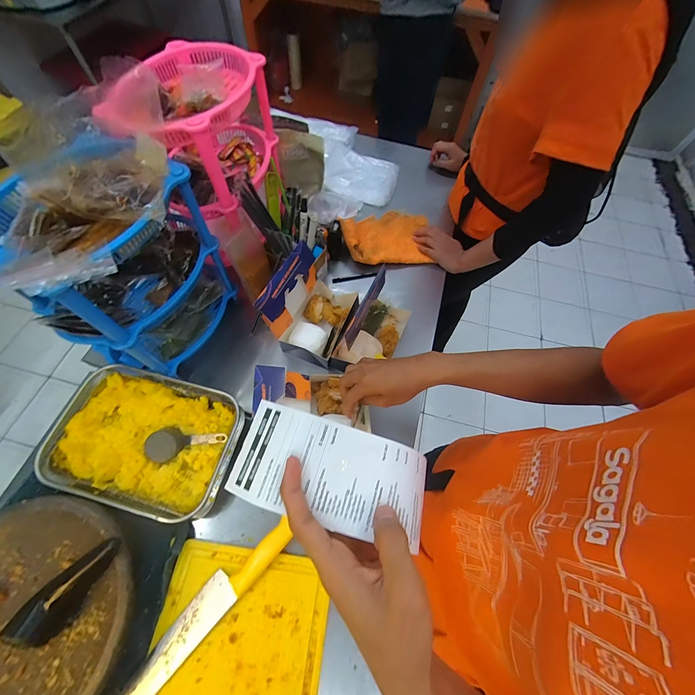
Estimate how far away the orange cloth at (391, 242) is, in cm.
80.4
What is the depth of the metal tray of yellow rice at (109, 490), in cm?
53.9
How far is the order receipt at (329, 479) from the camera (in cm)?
25.1
